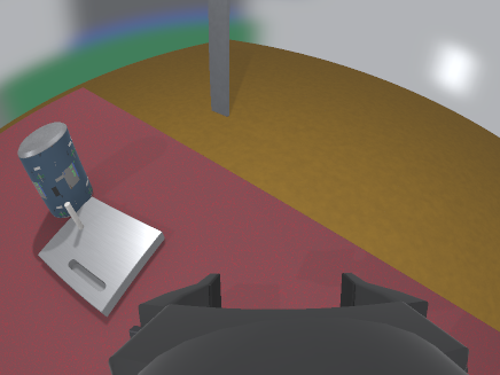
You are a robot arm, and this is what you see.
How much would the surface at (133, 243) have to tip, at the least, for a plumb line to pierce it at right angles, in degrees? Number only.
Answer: 0
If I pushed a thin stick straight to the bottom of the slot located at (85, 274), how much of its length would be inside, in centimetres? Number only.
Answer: 1
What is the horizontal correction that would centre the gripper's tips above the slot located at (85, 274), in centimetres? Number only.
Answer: 20
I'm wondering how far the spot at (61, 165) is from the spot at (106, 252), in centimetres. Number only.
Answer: 12
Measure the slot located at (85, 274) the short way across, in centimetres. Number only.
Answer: 1
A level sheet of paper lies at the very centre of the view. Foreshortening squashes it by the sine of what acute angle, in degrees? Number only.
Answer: 42
